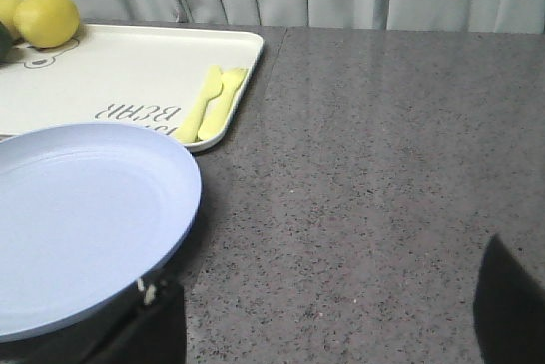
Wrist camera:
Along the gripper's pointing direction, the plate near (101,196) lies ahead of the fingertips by 29 centimeters.
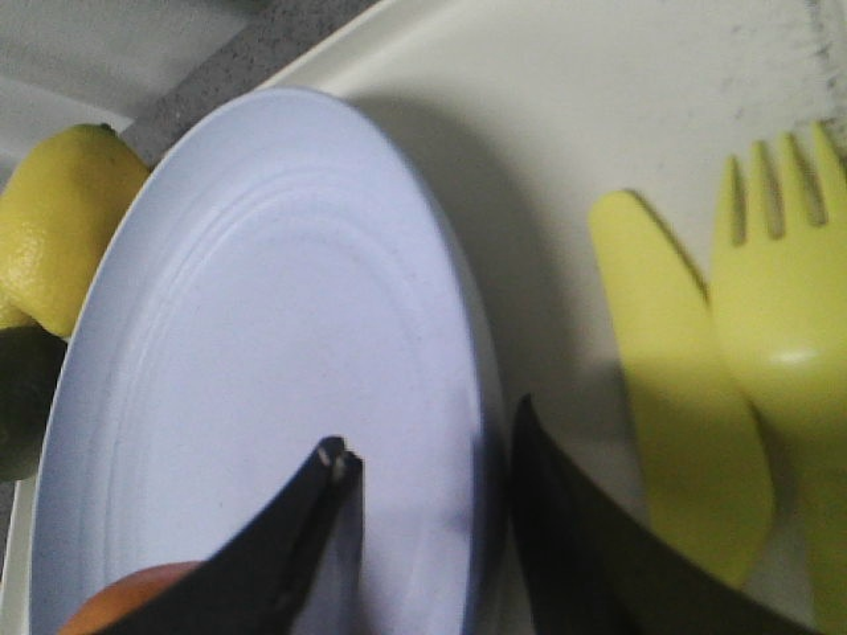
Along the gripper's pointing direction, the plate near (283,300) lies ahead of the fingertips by 10 centimeters.
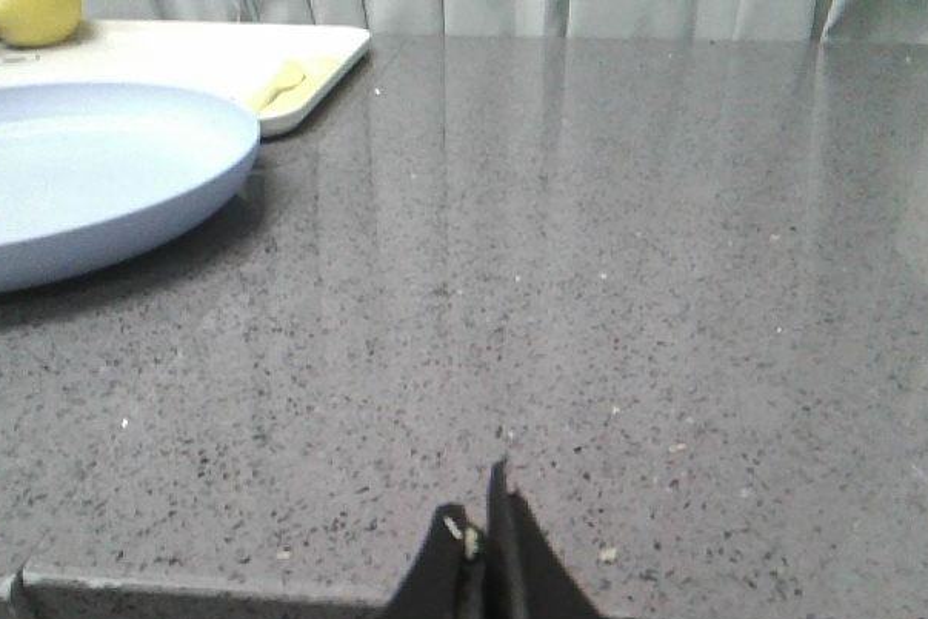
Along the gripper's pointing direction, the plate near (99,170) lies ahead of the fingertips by 30 centimeters.
